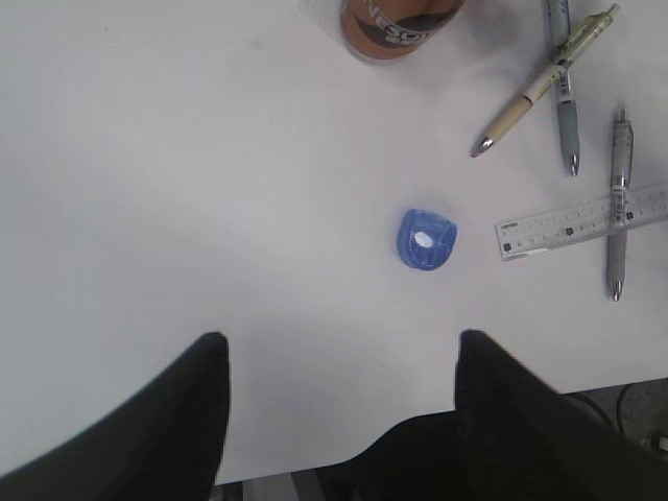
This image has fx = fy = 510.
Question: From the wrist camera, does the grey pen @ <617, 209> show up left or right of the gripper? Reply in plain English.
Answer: The lateral correction needed for the grey pen @ <617, 209> is to the right.

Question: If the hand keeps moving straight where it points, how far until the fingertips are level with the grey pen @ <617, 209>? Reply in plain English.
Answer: The axial distance from the jaws to the grey pen @ <617, 209> is 10.9 inches.

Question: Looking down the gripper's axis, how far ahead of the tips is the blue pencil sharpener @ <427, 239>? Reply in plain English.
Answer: Counting only the direction the gripper points, the blue pencil sharpener @ <427, 239> is ahead of the jaw tips by 8.8 inches.

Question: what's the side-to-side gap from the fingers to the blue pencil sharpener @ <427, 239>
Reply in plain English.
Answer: To line the gripper up with the blue pencil sharpener @ <427, 239>, it needs to move 2.3 inches to the right.

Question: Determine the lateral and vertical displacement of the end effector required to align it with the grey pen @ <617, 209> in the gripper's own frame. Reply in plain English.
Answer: The in-plane displacement from the gripper axis to the grey pen @ <617, 209> amounts to 8.4 inches to the right and 2.1 inches down.

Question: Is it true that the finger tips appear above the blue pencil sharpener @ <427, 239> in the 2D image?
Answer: No.

